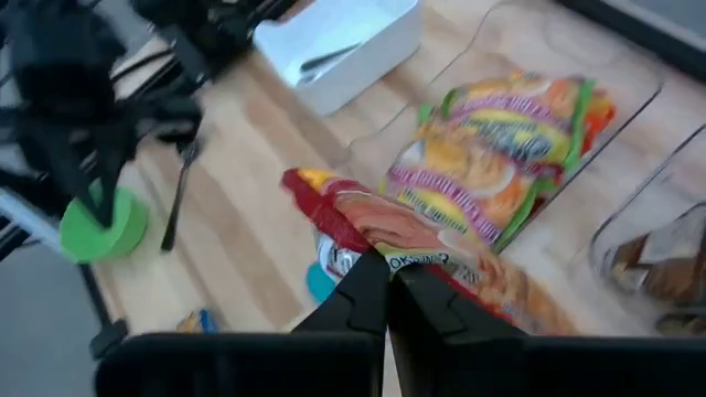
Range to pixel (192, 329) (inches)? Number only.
16.5
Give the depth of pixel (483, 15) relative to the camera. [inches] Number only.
19.0
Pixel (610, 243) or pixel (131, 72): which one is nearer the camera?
pixel (610, 243)
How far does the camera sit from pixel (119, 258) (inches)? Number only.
20.7
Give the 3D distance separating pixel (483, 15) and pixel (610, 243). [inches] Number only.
13.0
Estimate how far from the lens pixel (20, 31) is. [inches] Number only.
9.4
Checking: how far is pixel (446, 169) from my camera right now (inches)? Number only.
12.8
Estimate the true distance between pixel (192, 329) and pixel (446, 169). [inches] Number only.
13.4
